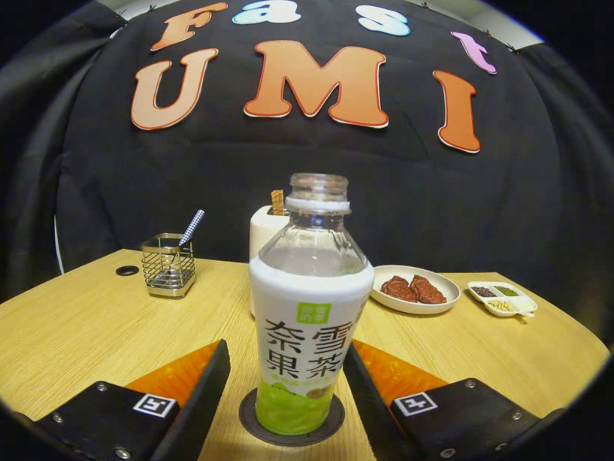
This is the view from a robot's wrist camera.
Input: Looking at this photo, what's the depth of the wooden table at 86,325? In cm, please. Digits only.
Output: 19.4
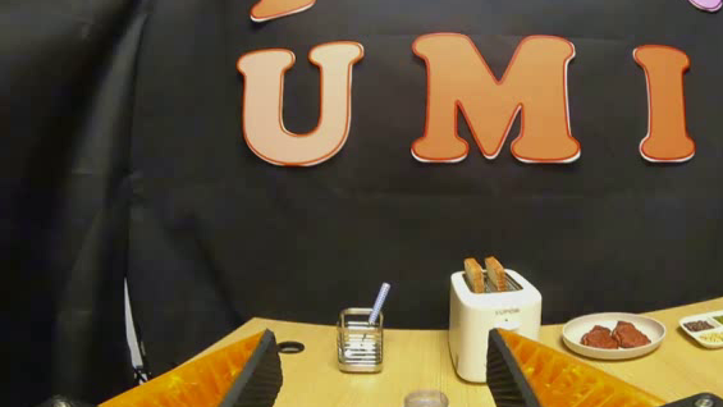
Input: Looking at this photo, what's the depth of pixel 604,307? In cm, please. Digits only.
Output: 76.0
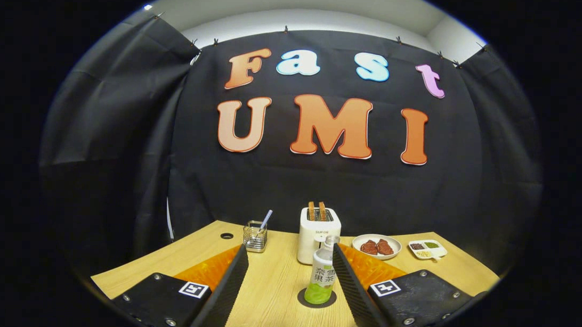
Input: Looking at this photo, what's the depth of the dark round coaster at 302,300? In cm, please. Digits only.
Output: 24.5
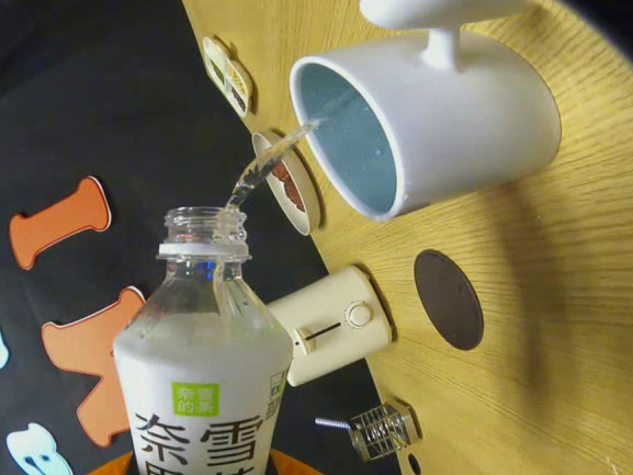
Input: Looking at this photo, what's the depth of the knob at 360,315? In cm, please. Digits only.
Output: 38.8
